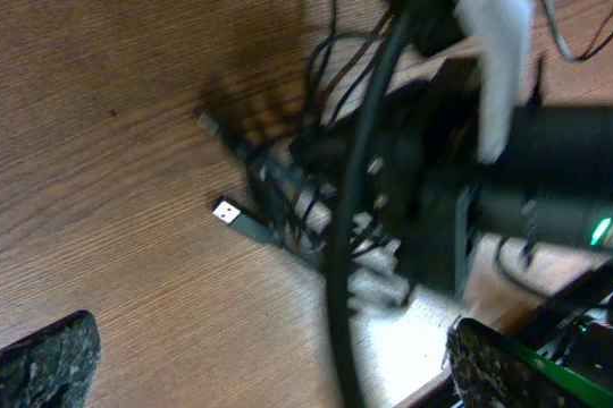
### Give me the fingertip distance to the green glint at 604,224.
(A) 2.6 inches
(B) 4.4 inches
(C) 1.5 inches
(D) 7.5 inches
(B)

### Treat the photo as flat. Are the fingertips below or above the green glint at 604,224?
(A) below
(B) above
(A)

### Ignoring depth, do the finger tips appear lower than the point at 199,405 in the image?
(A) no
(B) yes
(A)

